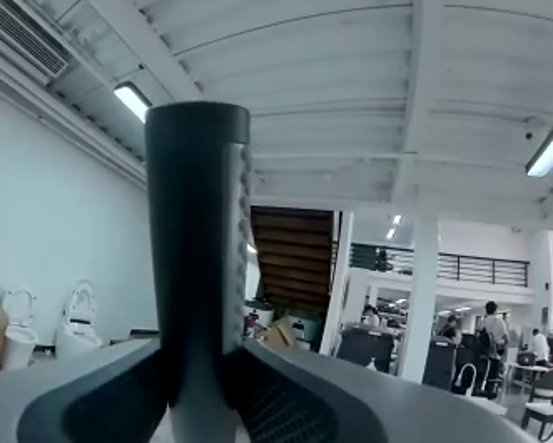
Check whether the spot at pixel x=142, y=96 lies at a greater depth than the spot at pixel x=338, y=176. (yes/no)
No.
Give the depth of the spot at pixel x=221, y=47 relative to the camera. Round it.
Approx. 1.5m.
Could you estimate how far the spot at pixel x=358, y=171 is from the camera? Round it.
Approx. 2.8m.
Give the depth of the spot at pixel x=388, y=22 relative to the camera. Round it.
Approx. 1.2m.
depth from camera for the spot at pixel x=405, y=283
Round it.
Approx. 8.0m.
